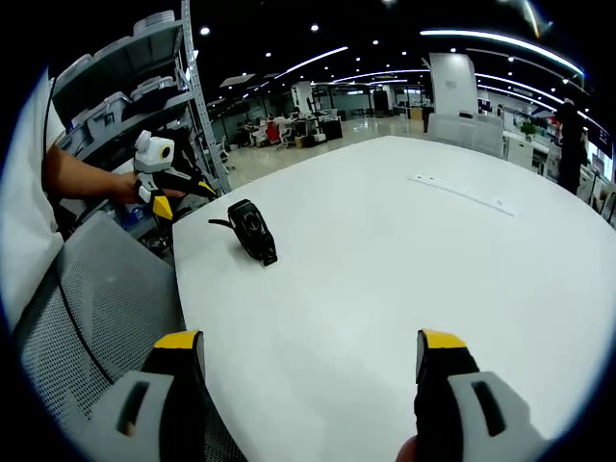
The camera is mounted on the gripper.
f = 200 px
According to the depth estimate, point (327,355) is 17.9 cm from the camera.
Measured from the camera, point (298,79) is 503.7 cm away.
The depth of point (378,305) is 21.5 cm.
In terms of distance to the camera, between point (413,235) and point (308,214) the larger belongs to point (308,214).
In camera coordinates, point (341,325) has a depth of 20.6 cm.
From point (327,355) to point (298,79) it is 710.7 cm.
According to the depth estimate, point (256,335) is 21.1 cm from the camera.
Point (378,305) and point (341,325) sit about 4.9 cm from each other.
